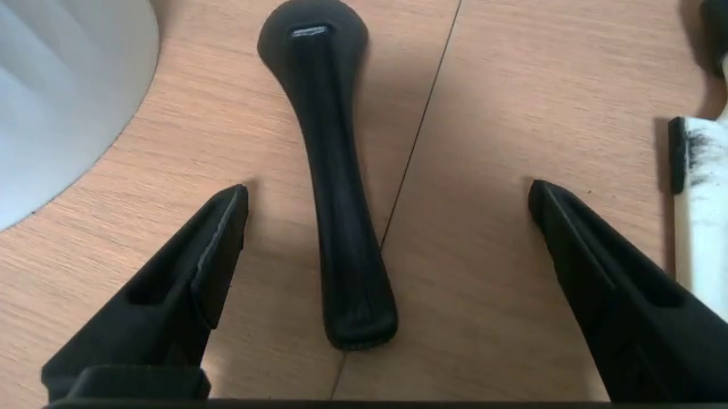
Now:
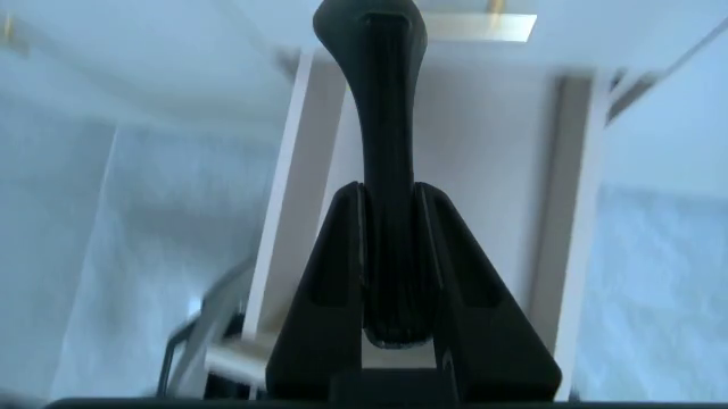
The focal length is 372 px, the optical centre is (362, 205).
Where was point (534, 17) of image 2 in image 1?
out of view
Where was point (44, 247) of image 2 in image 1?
out of view
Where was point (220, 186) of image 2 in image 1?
hidden
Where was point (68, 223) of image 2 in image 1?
out of view
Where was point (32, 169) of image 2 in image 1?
out of view
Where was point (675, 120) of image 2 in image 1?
out of view
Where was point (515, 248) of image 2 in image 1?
out of view
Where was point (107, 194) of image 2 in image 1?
out of view
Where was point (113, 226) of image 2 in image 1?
out of view
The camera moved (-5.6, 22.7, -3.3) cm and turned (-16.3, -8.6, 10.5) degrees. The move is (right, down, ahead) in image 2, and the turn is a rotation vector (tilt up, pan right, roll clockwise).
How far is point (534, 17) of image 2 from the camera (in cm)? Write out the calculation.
Same point in image 1: out of view, so can't triangulate
Estimated depth ≈ 26.8 cm
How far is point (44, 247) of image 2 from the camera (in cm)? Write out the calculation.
Same point in image 1: out of view, so can't triangulate
Estimated depth ≈ 104.6 cm
